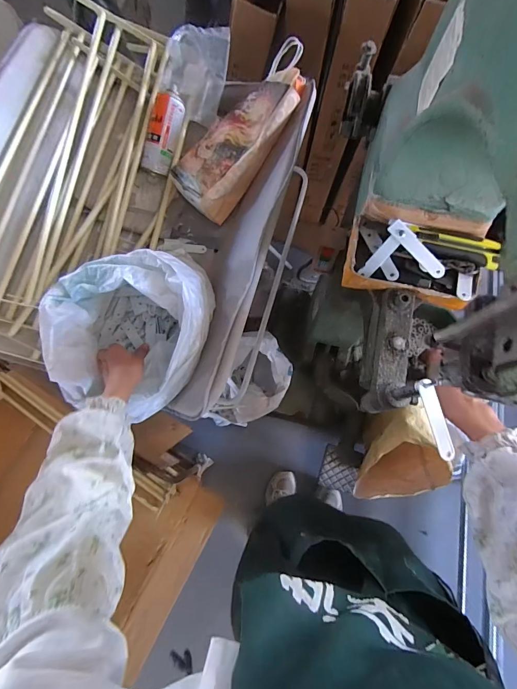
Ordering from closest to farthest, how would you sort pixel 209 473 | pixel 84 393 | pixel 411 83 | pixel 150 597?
pixel 411 83, pixel 84 393, pixel 150 597, pixel 209 473

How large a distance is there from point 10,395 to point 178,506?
0.699m

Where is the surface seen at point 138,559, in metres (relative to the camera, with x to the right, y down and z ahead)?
(-0.387, 0.692, 1.116)

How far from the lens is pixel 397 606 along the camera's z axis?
1.323 ft

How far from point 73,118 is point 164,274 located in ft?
1.563

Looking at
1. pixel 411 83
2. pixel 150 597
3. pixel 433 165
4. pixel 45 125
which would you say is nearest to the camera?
pixel 433 165

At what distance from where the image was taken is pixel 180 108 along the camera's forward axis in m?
0.746

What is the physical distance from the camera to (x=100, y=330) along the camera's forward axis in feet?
2.252

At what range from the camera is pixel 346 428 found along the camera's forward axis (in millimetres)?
1194

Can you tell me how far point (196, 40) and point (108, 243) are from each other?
487 mm

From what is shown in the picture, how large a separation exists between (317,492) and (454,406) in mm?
940

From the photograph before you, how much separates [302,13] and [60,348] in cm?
93.8

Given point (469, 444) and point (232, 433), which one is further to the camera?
point (232, 433)

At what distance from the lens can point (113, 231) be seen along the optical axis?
0.726m

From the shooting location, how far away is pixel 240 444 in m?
1.353

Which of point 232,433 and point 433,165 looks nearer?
point 433,165

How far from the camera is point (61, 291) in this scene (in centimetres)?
56.5

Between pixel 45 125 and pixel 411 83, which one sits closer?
pixel 411 83

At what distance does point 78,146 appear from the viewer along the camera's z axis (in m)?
0.730

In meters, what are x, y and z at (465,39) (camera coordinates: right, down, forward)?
(0.203, -0.299, 0.334)

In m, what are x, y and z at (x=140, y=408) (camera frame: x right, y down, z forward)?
(-0.208, 0.113, 0.606)

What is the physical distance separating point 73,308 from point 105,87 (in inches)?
22.61

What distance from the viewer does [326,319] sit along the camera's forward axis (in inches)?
41.48
